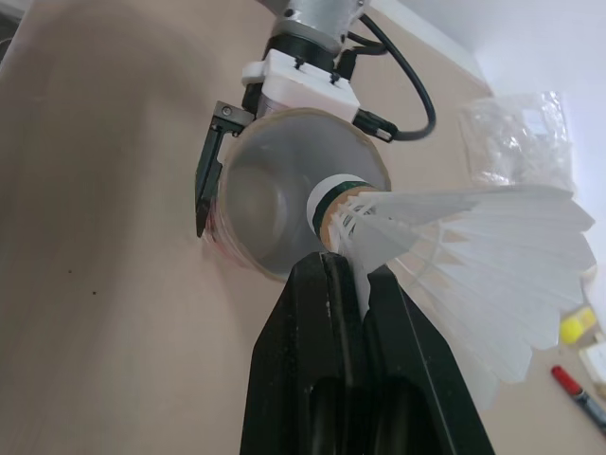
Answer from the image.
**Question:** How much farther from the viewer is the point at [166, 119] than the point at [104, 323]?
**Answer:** About 9 cm.

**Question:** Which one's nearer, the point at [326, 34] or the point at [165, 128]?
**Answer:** The point at [326, 34], it seems.

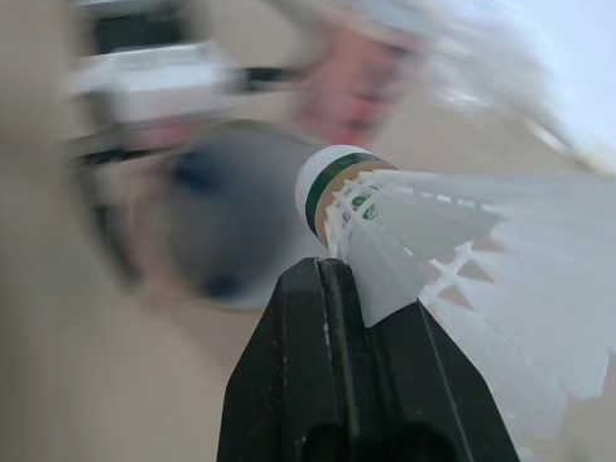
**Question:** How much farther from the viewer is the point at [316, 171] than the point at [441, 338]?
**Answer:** About 5 cm.

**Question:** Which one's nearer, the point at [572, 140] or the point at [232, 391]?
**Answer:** The point at [232, 391], it seems.

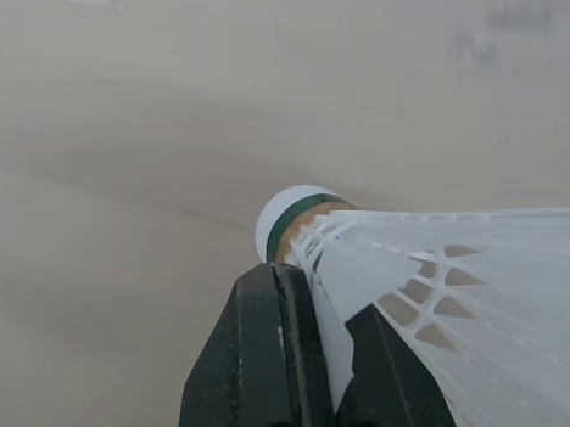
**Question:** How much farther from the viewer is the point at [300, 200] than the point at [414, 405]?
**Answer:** About 5 cm.

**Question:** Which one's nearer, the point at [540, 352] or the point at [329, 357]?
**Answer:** The point at [329, 357], it seems.

